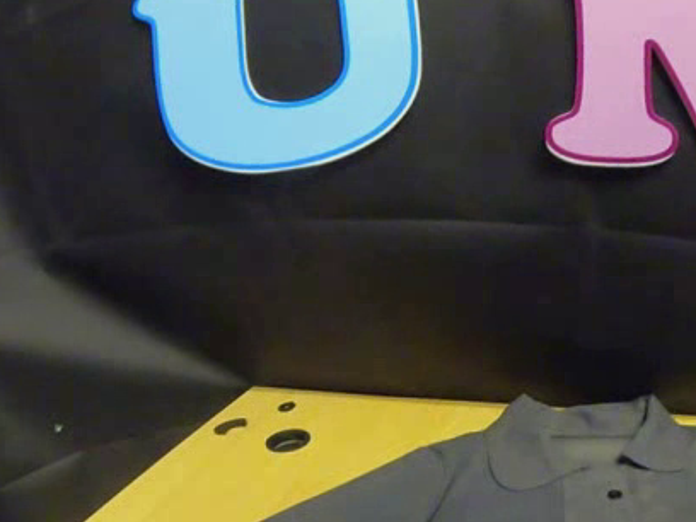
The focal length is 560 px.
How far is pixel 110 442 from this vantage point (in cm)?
76.5

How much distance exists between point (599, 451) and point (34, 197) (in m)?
0.831

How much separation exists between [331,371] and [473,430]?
205 mm

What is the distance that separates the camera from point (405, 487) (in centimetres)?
45.5

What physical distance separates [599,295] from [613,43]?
0.281 meters

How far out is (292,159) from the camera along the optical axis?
55.0 centimetres

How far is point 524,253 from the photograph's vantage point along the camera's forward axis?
510 mm

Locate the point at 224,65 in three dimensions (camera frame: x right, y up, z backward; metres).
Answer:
(-0.136, 0.241, -0.539)

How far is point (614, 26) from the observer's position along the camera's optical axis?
39.6 centimetres

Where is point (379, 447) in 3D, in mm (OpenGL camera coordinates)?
(31, -228, -559)

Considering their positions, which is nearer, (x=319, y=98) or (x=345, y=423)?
(x=319, y=98)

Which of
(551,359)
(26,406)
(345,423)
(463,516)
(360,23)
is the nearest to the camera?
(463,516)

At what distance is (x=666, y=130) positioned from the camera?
409mm

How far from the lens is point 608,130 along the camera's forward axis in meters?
0.431

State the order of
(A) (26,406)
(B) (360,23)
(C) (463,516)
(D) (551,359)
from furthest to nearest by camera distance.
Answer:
(A) (26,406) > (D) (551,359) > (B) (360,23) > (C) (463,516)

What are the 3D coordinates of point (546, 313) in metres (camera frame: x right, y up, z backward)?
(0.202, -0.055, -0.530)

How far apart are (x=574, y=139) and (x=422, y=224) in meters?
0.174

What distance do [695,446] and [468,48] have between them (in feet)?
1.609

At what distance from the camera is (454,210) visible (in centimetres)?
52.0

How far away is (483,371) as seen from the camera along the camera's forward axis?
0.590 metres

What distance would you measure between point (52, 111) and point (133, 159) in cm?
18.2

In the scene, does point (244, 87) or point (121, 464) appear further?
point (121, 464)

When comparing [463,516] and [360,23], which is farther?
[360,23]
